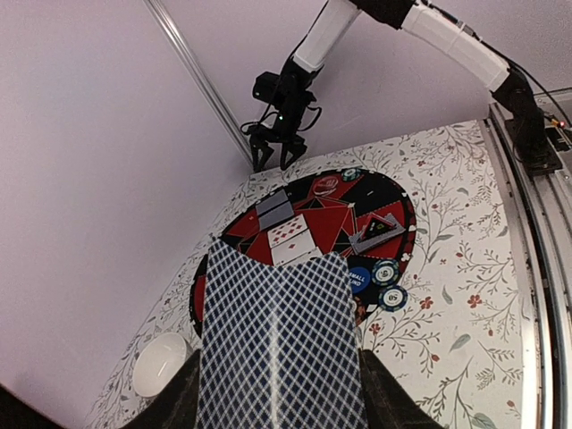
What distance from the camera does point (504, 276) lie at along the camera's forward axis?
30.6cm

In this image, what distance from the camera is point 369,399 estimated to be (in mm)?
72

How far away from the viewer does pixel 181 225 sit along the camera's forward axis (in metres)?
0.758

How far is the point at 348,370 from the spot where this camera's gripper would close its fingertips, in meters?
0.023

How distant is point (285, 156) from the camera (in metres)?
0.753

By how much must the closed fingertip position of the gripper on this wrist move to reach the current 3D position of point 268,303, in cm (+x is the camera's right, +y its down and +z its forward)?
(-0.6, -1.9, 1.0)

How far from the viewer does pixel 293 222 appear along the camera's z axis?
632 mm

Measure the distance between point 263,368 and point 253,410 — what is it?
0.046ft

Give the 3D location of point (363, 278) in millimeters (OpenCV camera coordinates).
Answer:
(116, 99, 425)

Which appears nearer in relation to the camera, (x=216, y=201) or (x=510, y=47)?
(x=510, y=47)

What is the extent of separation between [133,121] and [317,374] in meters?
0.750

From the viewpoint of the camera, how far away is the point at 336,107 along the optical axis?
78.1 cm

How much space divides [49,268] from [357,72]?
0.817 meters

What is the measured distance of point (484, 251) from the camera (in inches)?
13.79

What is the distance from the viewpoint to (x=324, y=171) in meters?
0.745

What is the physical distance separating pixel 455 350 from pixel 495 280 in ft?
0.348

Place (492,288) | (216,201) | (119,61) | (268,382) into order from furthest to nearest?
(216,201)
(119,61)
(492,288)
(268,382)

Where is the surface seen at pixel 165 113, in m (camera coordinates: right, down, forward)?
(-0.318, -0.262, 0.755)

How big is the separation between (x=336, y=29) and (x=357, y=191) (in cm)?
31.9

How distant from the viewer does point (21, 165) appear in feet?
1.438

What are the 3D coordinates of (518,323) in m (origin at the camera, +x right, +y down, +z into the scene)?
(0.262, 0.126, 0.253)

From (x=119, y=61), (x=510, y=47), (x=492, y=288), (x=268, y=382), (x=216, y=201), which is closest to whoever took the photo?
(x=268, y=382)

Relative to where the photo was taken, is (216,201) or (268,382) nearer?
(268,382)

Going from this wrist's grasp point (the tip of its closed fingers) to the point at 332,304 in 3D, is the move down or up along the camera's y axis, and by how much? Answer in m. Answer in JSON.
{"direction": "up", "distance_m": 0.019}

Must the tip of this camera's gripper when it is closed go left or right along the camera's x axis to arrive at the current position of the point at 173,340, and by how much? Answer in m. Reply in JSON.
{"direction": "left", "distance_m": 0.177}

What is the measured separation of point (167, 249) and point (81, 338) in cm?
30.2
